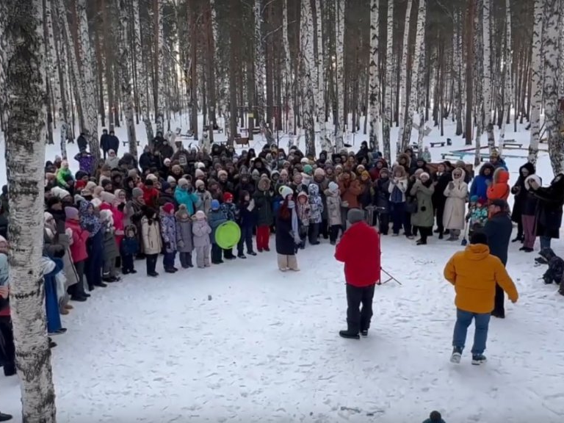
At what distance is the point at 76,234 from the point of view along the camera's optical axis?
758cm

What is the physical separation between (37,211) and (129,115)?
14.5m

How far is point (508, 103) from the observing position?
2694cm

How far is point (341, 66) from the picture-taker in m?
20.5

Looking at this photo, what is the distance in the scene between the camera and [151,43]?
30357mm

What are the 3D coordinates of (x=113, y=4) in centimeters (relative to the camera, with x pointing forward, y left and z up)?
(2729, 913, 1124)

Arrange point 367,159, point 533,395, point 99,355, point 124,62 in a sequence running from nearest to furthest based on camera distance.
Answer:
point 533,395 < point 99,355 < point 367,159 < point 124,62

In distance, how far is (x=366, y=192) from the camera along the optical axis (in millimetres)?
10929

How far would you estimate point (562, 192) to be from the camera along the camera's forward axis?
8832 millimetres

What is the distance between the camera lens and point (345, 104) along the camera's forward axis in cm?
3100

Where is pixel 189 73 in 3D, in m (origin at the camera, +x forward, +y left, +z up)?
(25.51, 4.63, 6.91)

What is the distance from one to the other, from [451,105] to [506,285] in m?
42.2

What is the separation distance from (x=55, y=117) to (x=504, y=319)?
33066 millimetres

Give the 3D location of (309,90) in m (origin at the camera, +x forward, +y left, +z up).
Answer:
(18.35, -0.97, 4.30)

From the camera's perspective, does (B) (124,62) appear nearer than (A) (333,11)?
Yes

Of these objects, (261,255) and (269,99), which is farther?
(269,99)

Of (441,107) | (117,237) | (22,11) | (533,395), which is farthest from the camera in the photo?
(441,107)

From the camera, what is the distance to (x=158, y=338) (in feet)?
22.2

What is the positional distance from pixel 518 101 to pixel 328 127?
535 inches

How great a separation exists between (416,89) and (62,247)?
15440 millimetres

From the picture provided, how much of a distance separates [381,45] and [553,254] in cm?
2645

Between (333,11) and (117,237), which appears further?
(333,11)

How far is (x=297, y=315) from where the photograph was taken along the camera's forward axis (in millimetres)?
7415
